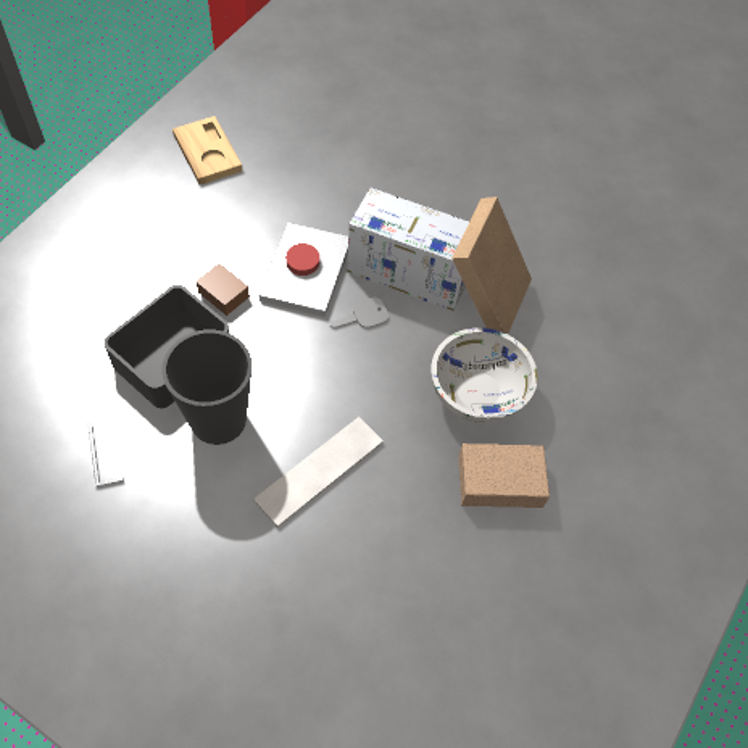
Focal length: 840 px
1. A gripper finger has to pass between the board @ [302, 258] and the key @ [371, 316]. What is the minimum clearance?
0.3 inches.
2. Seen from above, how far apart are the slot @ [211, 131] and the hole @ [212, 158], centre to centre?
1.4 inches.
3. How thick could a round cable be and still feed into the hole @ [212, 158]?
0.9 inches.
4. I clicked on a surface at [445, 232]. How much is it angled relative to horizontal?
0°.
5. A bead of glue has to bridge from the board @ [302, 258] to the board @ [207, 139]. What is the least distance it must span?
3.4 inches.
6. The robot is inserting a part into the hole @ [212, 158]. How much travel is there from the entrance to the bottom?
0.2 inches.
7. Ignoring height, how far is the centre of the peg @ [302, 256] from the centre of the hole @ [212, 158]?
6.1 inches.
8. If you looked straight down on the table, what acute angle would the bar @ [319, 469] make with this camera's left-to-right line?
43°.
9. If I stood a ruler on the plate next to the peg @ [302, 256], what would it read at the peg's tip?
0.3 inches.
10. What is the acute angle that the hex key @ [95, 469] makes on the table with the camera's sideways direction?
74°.
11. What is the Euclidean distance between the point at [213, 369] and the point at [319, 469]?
4.5 inches.
